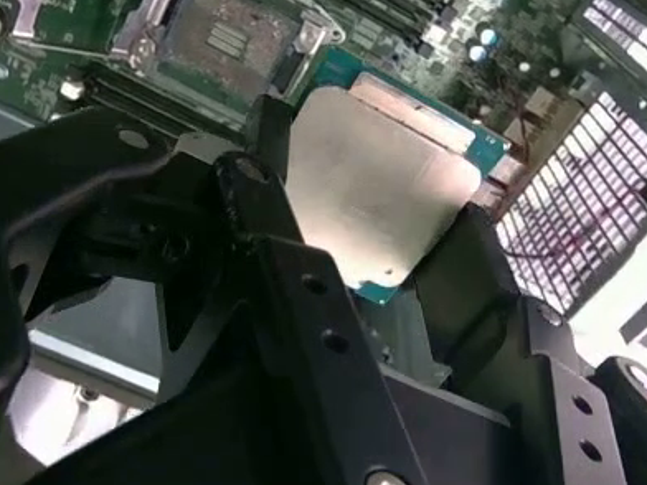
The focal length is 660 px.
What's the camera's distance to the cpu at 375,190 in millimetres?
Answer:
about 146 millimeters
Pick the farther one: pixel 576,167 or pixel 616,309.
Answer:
pixel 576,167
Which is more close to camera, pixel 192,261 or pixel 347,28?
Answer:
pixel 192,261
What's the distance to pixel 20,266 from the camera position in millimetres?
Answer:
about 84 millimeters
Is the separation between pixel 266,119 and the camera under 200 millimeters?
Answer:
yes
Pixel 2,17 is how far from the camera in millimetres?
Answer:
about 324 millimeters
